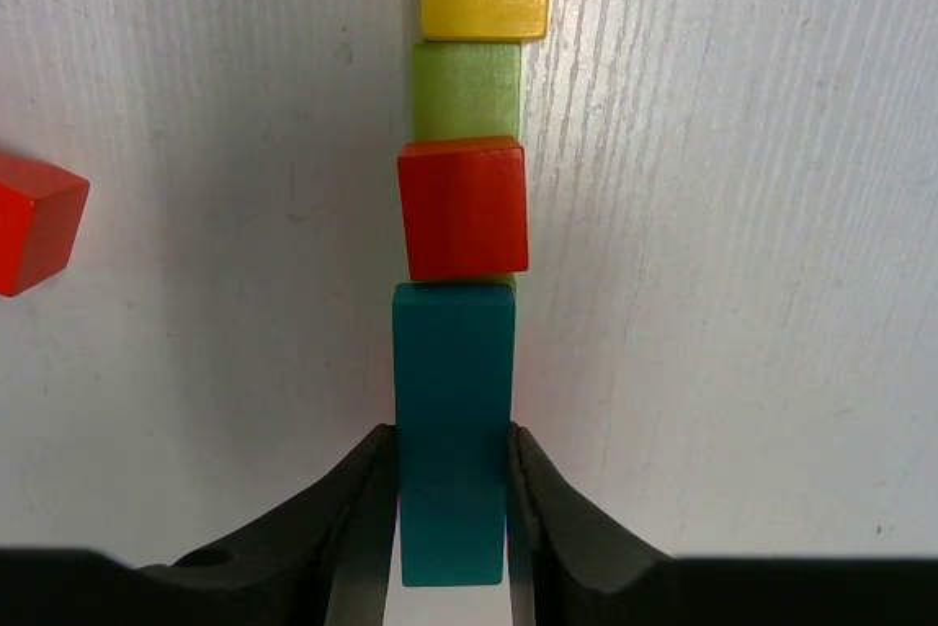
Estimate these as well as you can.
Q1. Where in the image do you see the teal wooden bar, and how far from the camera (in inches)?
A1. (451, 358), 5.3 in

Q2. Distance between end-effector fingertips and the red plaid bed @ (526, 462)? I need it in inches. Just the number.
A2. Not in frame.

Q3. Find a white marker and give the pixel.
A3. Not found.

Q4. Is a red cube visible?
A4. Yes.

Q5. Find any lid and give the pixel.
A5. Lid not found.

Q6. Can you see the green cube?
A6. Yes.

